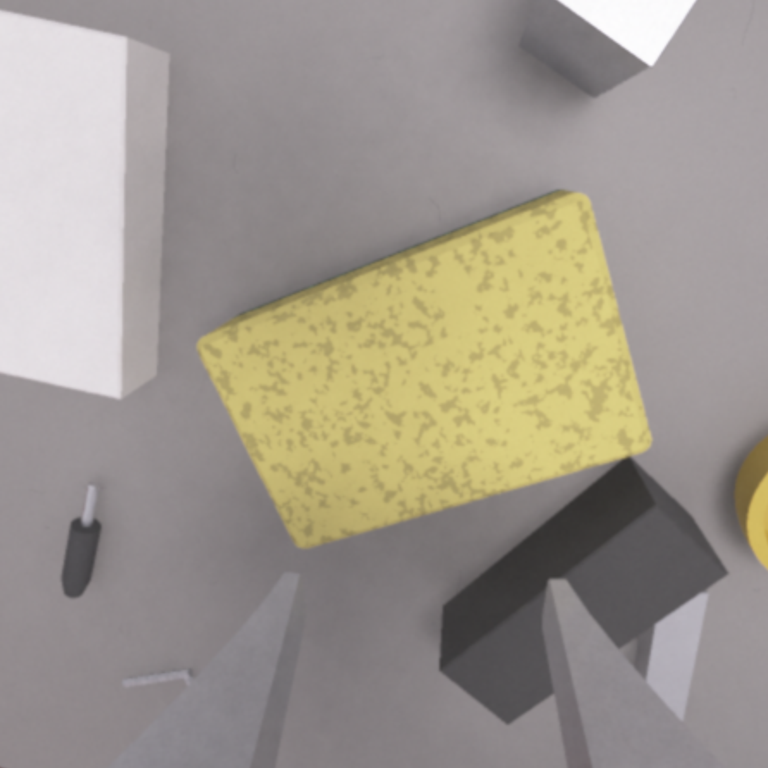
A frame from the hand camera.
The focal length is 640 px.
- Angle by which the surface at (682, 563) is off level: 0°
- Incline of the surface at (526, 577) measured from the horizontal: 90°
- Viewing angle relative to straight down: 19°
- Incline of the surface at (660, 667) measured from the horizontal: 0°
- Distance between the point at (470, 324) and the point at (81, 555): 16.6 centimetres
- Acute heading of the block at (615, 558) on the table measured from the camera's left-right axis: 48°
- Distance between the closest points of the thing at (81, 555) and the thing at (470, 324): 7.1 centimetres
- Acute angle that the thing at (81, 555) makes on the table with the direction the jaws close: 69°
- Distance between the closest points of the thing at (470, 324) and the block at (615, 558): 1.5 centimetres
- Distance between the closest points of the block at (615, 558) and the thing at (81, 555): 12.8 centimetres
